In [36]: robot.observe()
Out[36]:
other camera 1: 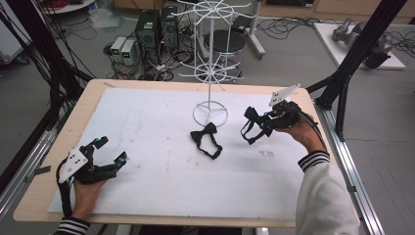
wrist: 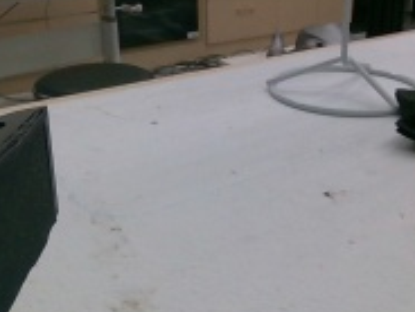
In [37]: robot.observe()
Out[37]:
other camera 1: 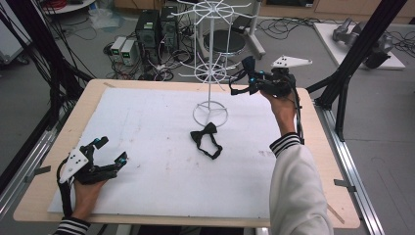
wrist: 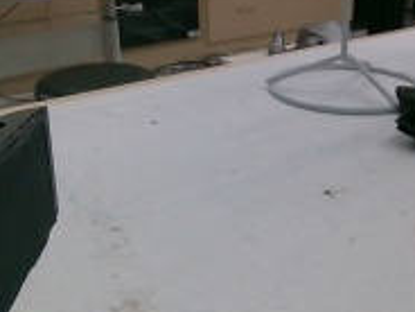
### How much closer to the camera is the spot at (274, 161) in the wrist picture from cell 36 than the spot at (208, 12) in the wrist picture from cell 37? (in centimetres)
262.5

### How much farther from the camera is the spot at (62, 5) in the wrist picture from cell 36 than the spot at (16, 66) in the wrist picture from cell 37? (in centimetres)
59.8

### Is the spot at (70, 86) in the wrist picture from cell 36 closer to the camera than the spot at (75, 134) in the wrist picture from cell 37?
no

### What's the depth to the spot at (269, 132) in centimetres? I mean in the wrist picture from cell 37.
35.0

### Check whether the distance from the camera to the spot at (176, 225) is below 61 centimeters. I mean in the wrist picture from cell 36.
yes

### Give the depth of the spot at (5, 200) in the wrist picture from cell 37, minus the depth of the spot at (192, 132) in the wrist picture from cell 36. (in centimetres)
-27.9

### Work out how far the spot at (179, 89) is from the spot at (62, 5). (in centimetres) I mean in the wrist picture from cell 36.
218.7

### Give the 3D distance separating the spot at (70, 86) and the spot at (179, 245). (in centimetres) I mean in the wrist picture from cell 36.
104.8

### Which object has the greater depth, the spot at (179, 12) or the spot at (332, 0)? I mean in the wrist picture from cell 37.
spot at (332, 0)

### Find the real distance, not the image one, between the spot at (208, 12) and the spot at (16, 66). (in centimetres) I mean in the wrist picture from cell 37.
144.8

